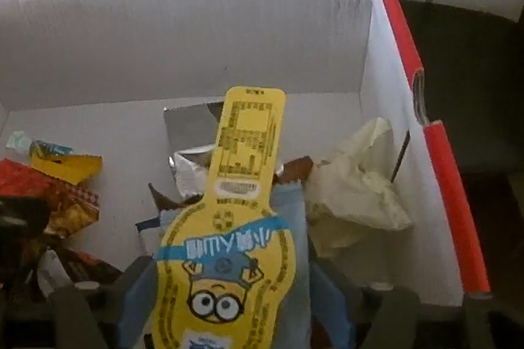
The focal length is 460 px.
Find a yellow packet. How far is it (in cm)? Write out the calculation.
Position in the image: (226, 256)
Opposite edges: (165, 234), (292, 242)
Apparent span = √((292 − 165)² + (242 − 234)²) = 127 px
Real span ≈ 4.7 cm
Distance from the camera = focal length × real span / apparent span = 460 × 4.7 / 127 = 17.0 cm
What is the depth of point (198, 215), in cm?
16.9
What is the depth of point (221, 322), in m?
0.145
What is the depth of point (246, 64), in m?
0.294
